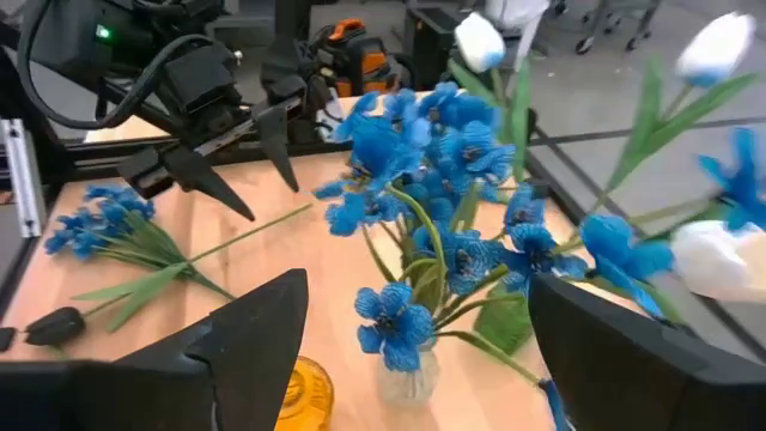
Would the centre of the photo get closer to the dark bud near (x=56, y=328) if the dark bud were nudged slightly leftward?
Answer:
no
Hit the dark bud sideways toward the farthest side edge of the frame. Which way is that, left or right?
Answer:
right
